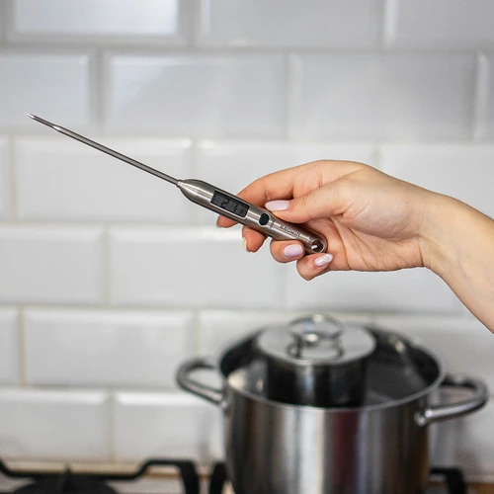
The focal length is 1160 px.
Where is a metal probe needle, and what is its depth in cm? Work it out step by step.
Position in the image: (106, 149)
Edge pixels: (27, 114), (177, 183)
Size in pixels = sqrt((177 - 27)**2 + (183 - 114)**2) = 165 px
Physical size ~ 12.1 cm
Depth = focal length * physical size / size in pixels = 1160 * 12.1 / 165 = 85.1 cm
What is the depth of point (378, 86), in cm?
112.5
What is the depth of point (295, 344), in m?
1.046
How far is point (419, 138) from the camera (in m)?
1.135
